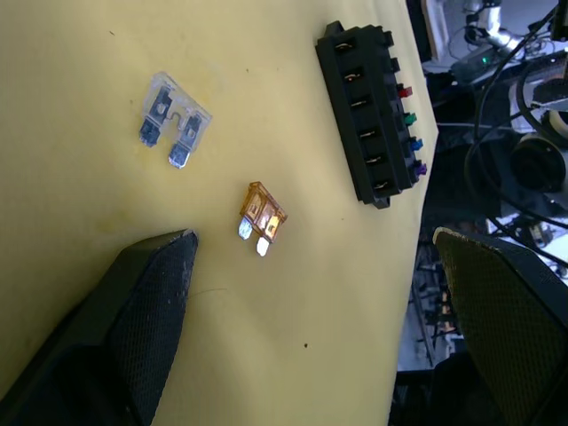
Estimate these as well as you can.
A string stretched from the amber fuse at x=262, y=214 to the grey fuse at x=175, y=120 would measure 1.7 in.
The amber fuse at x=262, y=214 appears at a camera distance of 4.7 in.
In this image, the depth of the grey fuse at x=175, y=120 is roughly 3.8 in.
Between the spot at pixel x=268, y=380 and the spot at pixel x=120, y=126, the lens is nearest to the spot at pixel x=120, y=126.
